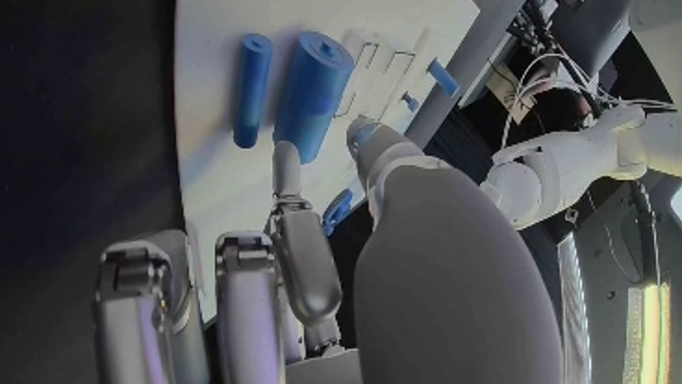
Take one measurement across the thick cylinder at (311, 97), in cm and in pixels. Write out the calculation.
Actual span: about 3.0 cm
Endpoints: (284, 87), (336, 108)
Span in the image = sqrt((336 - 284)^2 + (108 - 87)^2) = 56 px
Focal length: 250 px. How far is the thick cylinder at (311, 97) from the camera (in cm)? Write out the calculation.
Depth = focal length * actual span / span in the image = 250 * 3.0 / 56 = 13.4 cm
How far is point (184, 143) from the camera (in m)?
0.112
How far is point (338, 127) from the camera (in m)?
0.232
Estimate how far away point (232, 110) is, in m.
0.124
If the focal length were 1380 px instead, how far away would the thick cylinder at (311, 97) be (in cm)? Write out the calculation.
Depth = focal length * actual span / span in the image = 1380 * 3.0 / 56 = 73.9 cm
